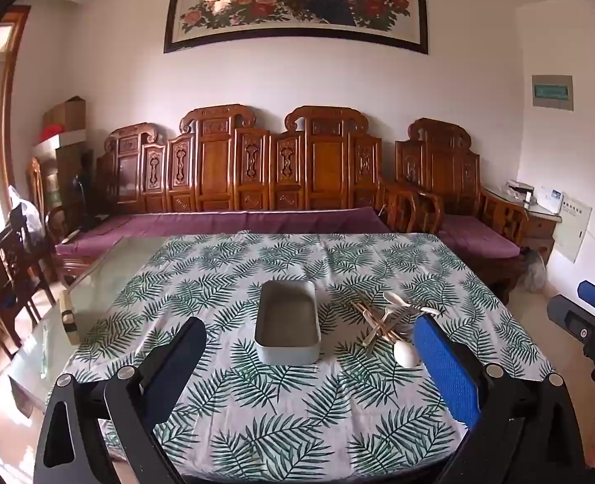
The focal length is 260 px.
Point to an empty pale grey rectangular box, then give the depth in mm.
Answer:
(288,323), 543 mm

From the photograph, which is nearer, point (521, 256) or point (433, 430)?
point (433, 430)

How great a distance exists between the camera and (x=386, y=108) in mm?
1438

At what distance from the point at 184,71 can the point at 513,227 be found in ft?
7.713

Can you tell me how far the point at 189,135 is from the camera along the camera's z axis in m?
1.468

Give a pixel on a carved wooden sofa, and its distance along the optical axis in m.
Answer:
(244,183), 1.540 m

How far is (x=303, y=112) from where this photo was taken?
1.430 metres

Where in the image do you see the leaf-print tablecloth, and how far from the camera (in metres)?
(293, 412), 0.347 metres

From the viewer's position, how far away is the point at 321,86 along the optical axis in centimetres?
139.6

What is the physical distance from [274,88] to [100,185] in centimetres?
148.6

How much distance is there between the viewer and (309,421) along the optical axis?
0.332m

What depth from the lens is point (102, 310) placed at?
529 millimetres

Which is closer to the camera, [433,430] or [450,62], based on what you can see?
[433,430]

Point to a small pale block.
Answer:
[68,316]

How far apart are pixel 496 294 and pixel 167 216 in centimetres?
209.5

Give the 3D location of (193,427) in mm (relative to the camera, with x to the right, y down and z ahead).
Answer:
(-171, 292, 305)

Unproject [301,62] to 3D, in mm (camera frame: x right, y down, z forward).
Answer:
(11, -1133, 1329)

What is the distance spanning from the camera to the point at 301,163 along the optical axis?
151.6 centimetres

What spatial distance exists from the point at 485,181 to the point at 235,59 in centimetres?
202.7

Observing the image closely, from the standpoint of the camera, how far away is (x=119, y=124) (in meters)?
1.431

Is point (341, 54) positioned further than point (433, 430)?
Yes
